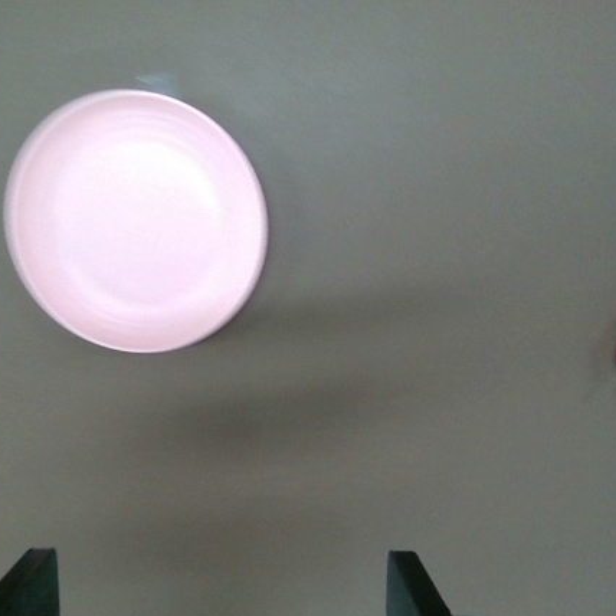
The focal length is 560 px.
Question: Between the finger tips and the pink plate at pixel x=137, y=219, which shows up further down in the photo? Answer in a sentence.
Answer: The finger tips are further down in the photo.

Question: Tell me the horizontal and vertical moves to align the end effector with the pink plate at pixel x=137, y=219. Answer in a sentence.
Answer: For the TCP to aim directly at the pink plate, the required in-plane correction is 88 mm to the left and 143 mm up.

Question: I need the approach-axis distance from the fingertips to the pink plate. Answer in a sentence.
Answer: For the fingertips to be even with the pink plate, the arm must advance 294 mm.

